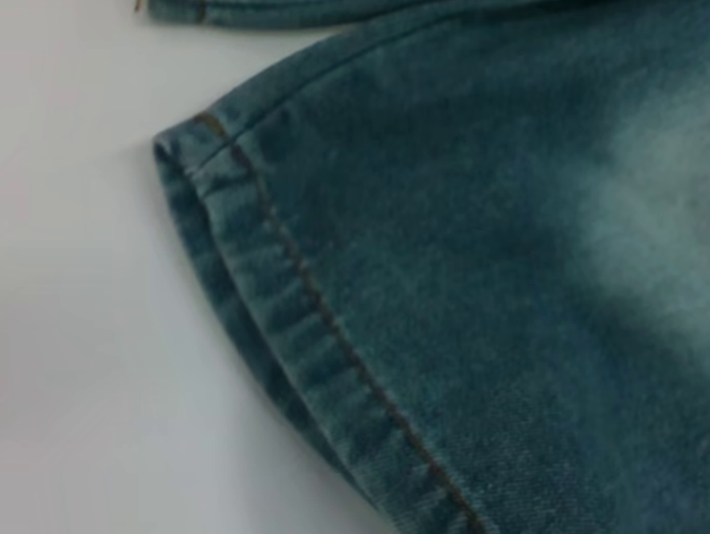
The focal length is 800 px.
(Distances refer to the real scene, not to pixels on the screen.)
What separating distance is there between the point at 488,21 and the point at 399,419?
0.114m

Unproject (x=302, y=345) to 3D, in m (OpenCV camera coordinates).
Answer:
(-0.014, 0.021, 0.213)

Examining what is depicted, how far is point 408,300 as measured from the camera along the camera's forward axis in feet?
0.704

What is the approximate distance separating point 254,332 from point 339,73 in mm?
76

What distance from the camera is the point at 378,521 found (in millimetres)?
207

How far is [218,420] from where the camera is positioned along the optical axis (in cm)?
21.5

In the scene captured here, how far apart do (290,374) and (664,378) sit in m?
0.098

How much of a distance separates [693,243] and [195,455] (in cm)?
14.5

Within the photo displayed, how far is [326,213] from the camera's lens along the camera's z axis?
0.222 m

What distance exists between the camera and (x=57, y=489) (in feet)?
0.694

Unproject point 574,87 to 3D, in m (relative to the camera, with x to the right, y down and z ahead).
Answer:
(0.061, -0.050, 0.226)

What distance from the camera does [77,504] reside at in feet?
0.691

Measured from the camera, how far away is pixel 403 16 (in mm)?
228

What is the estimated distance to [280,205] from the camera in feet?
0.727

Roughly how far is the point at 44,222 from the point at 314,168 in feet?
0.253

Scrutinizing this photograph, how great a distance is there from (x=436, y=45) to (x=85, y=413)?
0.139 metres

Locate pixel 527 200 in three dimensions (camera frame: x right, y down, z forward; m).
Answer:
(0.047, -0.018, 0.222)

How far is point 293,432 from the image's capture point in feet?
0.701
